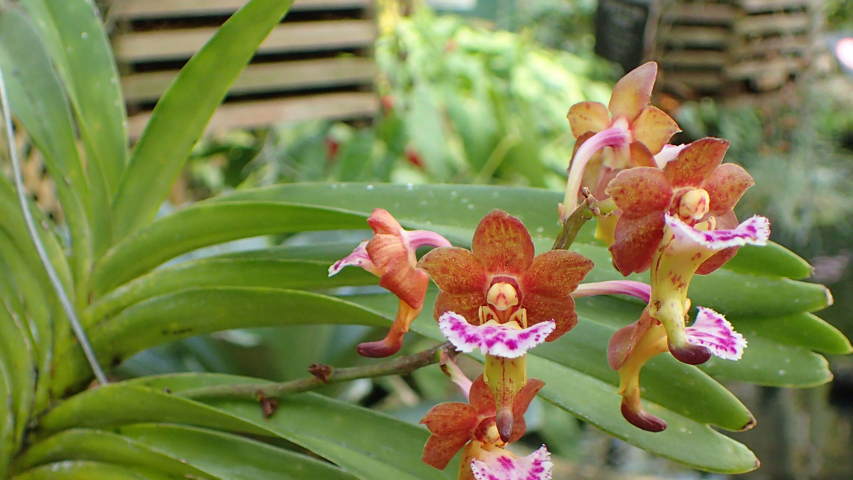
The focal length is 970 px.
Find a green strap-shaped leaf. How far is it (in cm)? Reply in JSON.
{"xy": [472, 207], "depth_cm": 36.7}
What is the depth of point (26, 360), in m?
0.417
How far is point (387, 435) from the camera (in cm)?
35.4
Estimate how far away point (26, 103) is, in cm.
43.6
